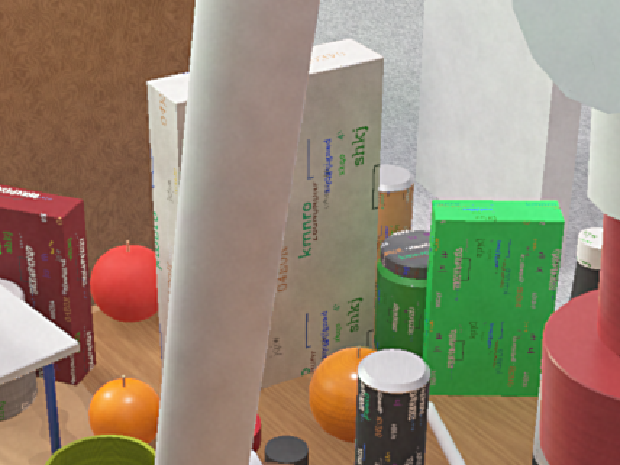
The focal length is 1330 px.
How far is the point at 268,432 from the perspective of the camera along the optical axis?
1122mm

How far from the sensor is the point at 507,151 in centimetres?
264.9

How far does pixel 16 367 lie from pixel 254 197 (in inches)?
14.76

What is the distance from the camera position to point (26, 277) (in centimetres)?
113.7

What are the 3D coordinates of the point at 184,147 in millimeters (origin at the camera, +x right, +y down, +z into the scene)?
(-58, -40, 614)

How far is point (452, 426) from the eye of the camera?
1133mm

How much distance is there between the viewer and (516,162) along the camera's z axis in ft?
8.624

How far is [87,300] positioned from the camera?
1.166 m

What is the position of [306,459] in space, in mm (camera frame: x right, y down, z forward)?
(-3, 182, 1068)

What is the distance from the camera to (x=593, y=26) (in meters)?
0.351

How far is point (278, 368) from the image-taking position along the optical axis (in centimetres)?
117.6

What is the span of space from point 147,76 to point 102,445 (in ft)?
2.145

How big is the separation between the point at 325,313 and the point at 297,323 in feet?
0.093

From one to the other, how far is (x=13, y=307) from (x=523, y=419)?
0.445 metres

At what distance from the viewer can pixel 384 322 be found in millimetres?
1198

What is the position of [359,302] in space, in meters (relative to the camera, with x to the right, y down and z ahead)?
(0.045, 0.062, 1.194)

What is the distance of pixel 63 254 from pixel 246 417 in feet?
1.465
